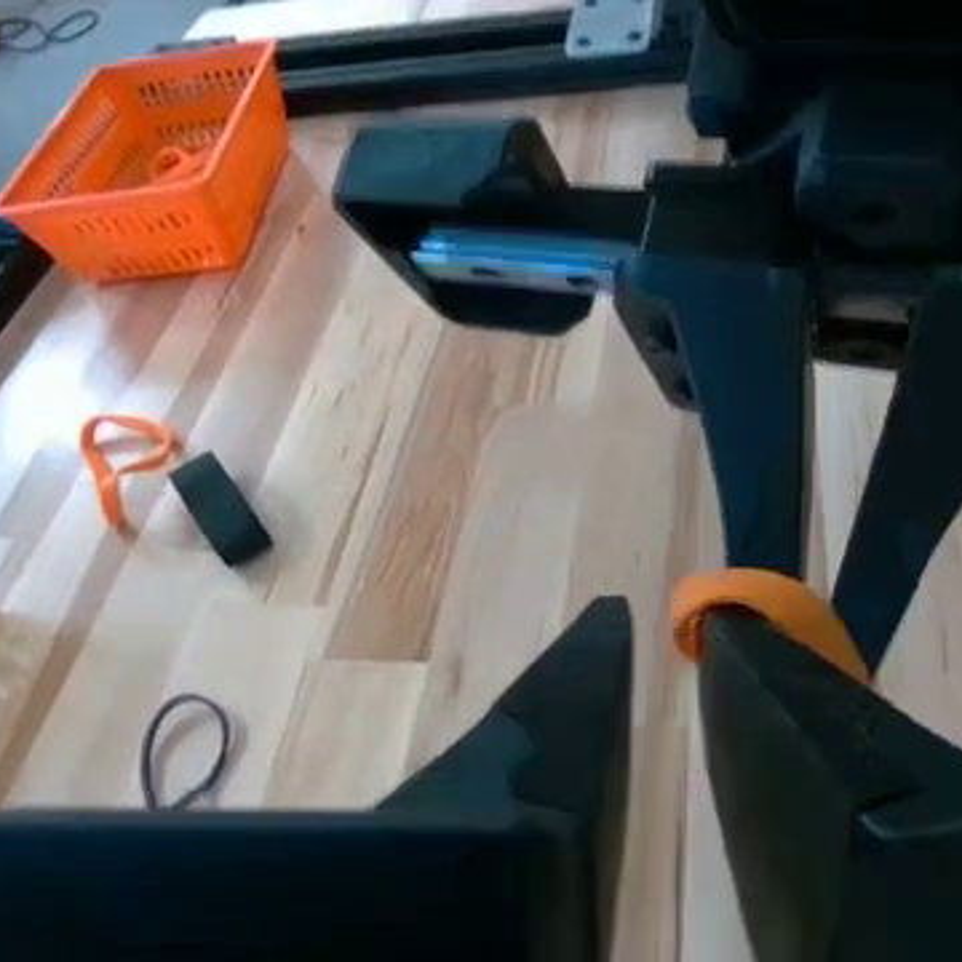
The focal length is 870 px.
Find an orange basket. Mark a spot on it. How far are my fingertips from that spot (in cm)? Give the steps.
Where the fingertips would meet: at (674, 639), depth ~ 11.0 cm
Orange basket: at (92, 209), depth ~ 41.0 cm
Ahead = object depth - fingertip depth = 41.0 - 11.0 = 30.0 cm
Right of the fingertips ~ -25.0 cm
Down from the fingertips ~ -15.2 cm
Straight-line distance = sqrt(ahead**2 + right**2 + down**2) = sqrt(30.0**2 + (-25.0)**2 + (-15.2)**2) = 41.9 cm
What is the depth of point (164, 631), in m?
0.313
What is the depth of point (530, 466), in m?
0.338
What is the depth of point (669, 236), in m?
0.132
